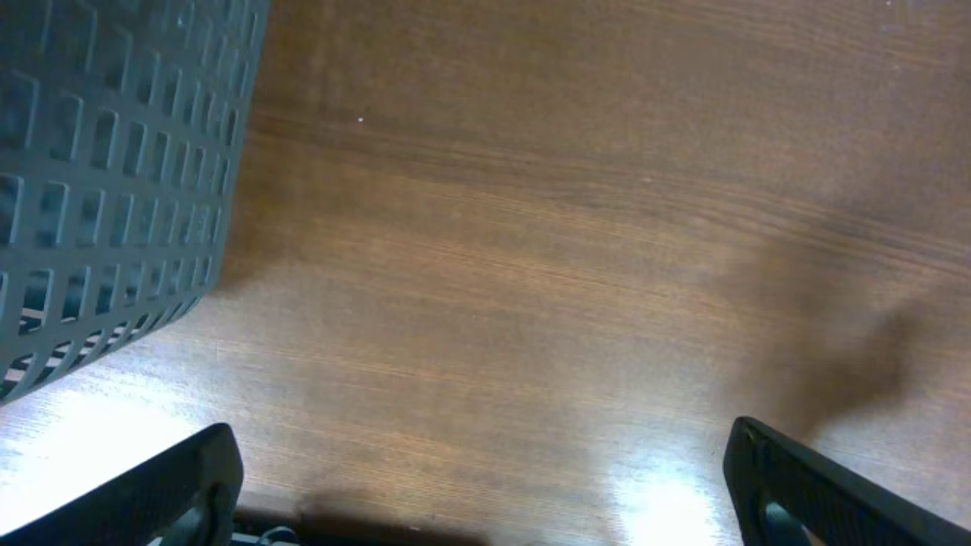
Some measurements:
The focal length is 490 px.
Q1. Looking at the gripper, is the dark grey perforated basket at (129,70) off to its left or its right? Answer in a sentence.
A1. From the hand's current position, the dark grey perforated basket at (129,70) is to the left.

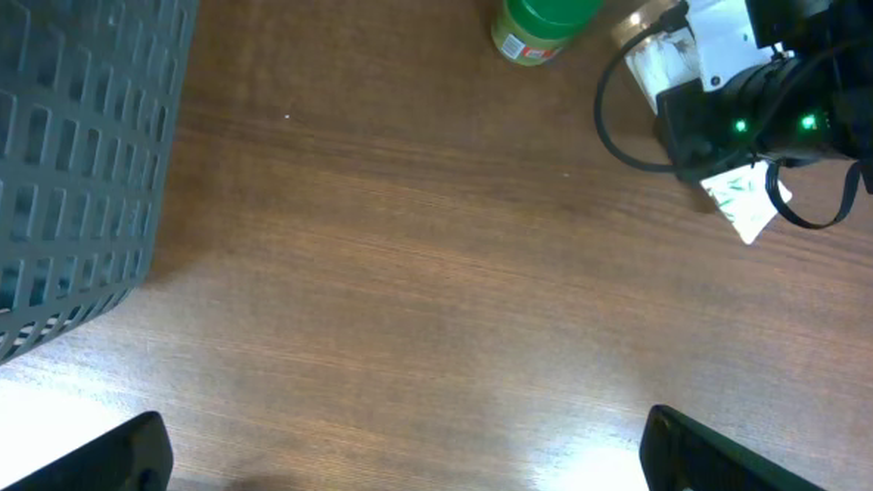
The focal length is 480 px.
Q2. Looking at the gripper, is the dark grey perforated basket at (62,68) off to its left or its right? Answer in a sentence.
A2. From the hand's current position, the dark grey perforated basket at (62,68) is to the left.

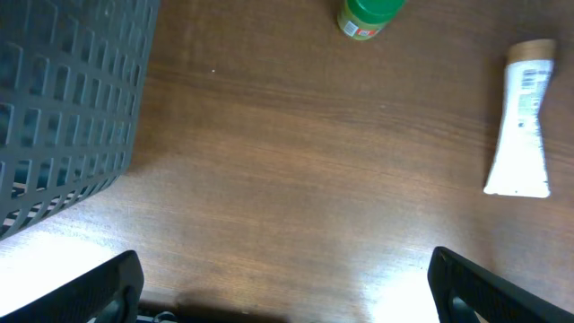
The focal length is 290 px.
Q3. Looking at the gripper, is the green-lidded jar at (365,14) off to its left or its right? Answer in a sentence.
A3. From the hand's current position, the green-lidded jar at (365,14) is to the right.

